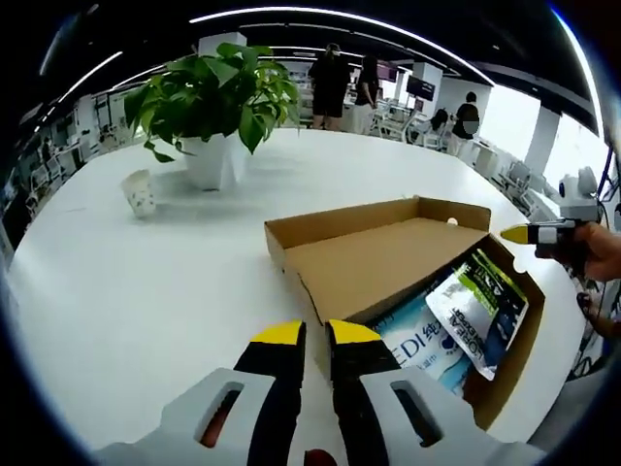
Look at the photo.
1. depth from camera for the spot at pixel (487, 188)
68.1 cm
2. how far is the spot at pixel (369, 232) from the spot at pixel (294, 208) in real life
14.8 cm
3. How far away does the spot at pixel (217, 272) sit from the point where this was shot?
24.7 cm
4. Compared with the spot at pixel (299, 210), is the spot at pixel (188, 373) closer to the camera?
Yes
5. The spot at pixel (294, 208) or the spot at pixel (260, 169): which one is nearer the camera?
The spot at pixel (294, 208)
